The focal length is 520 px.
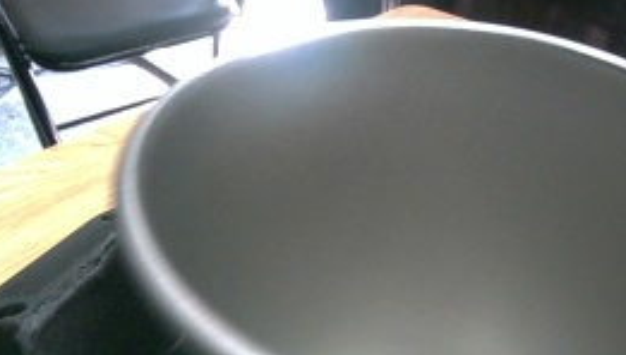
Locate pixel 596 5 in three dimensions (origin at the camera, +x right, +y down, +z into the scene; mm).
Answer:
(648, -394, 1139)

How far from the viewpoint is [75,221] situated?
0.31 metres

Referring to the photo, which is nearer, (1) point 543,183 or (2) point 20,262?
(1) point 543,183

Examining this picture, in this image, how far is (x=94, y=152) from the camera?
1.189 ft

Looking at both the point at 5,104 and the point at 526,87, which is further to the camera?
the point at 5,104

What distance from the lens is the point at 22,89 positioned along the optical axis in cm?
99.1

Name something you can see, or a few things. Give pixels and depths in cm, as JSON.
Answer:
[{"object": "cup", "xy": [468, 277], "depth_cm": 10.3}]

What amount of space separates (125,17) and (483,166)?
3.347 ft

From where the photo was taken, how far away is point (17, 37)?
3.142 feet

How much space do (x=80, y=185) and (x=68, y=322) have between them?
292mm

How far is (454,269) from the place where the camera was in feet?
0.34

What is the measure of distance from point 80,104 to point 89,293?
176.4 centimetres

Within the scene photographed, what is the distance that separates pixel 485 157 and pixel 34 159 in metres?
0.34

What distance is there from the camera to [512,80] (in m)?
0.10

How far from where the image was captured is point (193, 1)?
3.494ft

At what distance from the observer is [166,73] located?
181.0cm

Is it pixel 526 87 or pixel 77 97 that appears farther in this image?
pixel 77 97

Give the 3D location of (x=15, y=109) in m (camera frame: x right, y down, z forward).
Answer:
(-0.873, -0.199, 1.670)
